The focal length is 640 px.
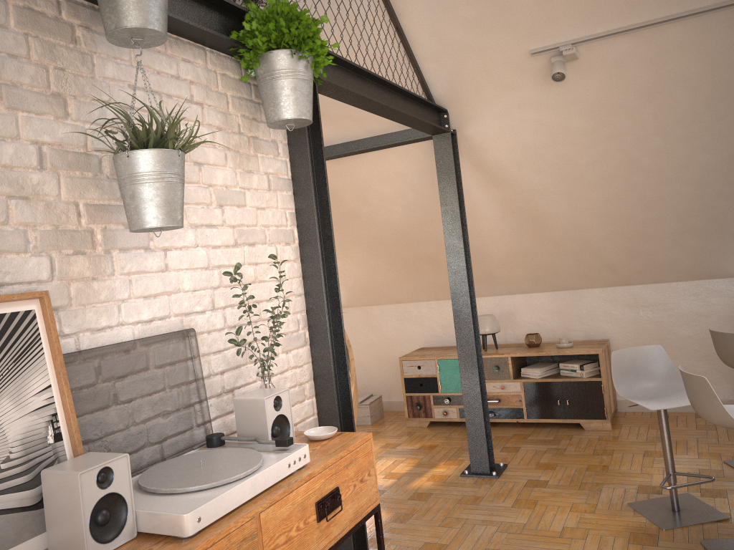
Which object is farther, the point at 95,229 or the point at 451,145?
the point at 451,145

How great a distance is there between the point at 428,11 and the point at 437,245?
2.26 meters

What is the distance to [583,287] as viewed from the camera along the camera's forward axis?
560cm

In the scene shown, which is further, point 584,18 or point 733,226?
point 733,226

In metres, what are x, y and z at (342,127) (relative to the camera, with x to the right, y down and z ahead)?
(-0.18, -0.89, 4.65)

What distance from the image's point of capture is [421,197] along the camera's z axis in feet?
16.7

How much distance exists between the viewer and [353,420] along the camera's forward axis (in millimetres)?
2717

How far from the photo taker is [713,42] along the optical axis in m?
3.58

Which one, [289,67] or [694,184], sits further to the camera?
[694,184]

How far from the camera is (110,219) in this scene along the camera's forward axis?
1.80 meters

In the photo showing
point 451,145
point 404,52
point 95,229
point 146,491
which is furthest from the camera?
point 451,145

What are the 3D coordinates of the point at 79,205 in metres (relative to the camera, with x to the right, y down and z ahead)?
(-0.78, -0.11, 1.72)

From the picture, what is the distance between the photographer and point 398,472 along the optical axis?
457 centimetres

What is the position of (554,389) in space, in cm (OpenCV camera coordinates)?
(153, 115, 518)

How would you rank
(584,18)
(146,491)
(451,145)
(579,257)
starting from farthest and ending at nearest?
(579,257)
(451,145)
(584,18)
(146,491)

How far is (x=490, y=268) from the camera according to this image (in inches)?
223

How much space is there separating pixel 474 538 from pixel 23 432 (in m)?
2.64

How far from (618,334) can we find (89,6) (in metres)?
4.95

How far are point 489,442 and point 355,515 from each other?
2.69 m

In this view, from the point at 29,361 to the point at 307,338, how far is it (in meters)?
1.30

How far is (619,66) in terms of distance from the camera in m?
3.82

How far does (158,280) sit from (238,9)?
1054 mm

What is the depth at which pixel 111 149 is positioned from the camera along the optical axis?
1831 mm
